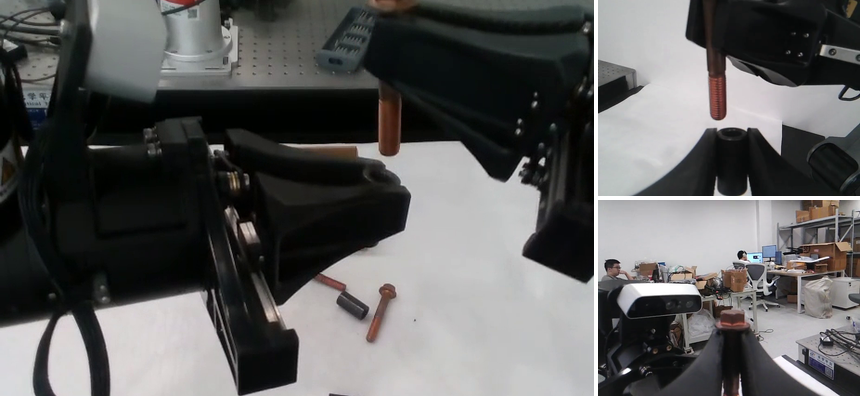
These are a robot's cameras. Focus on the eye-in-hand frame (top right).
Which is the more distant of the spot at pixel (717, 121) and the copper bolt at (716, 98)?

The spot at pixel (717, 121) lies farther out.

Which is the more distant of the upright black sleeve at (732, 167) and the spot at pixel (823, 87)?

The spot at pixel (823, 87) lies farther out.

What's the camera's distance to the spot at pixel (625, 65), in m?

I'd say 0.863 m.

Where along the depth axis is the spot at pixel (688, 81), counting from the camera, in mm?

It's 807 mm away.

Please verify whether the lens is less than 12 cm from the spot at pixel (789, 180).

yes

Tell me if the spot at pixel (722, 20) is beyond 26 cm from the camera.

no

